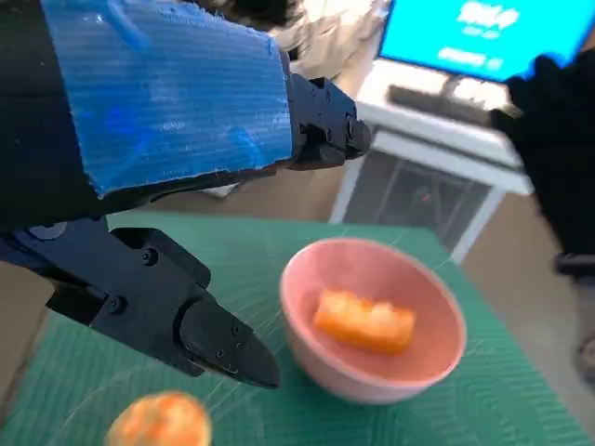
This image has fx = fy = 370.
Comparing how far the bowl and the round bun are from the camera, the nearer is the round bun.
The actual length of the bread near (370, 325) is close to 108 millimeters.
The distance between the lens and the bread near (370, 325) is 399 millimeters.
